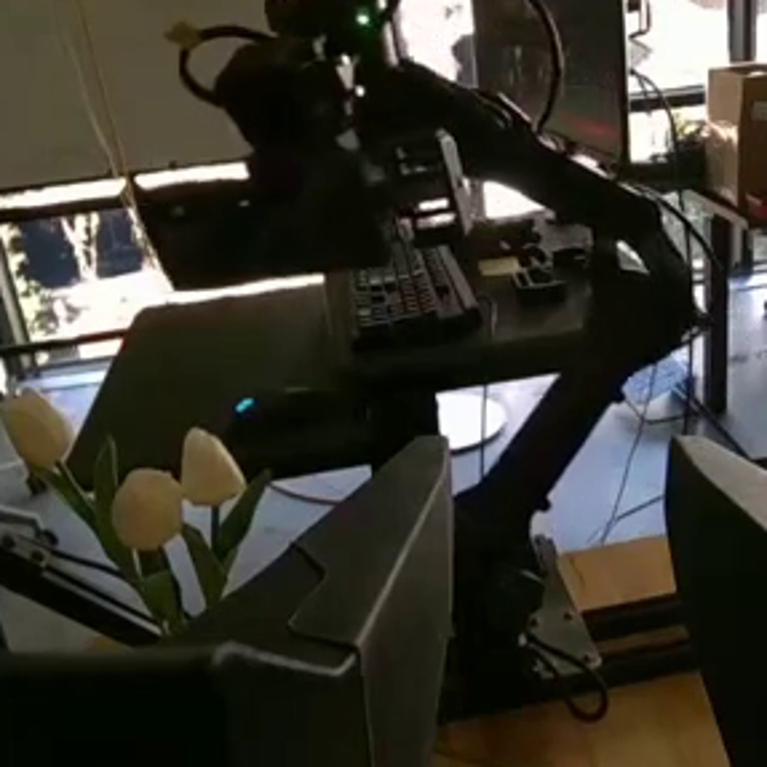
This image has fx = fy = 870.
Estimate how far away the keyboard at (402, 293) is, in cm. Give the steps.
Real span ~ 15.3 cm
Edges: (354, 296), (472, 291)
Span in pixels = sqrt((472 - 354)**2 + (296 - 291)**2) = 118 px
Distance from the camera = focal length * real span / span in pixels = 870 * 15.3 / 118 = 112.8 cm
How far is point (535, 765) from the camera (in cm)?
63.5
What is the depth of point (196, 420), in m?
1.043
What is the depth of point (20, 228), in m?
3.109
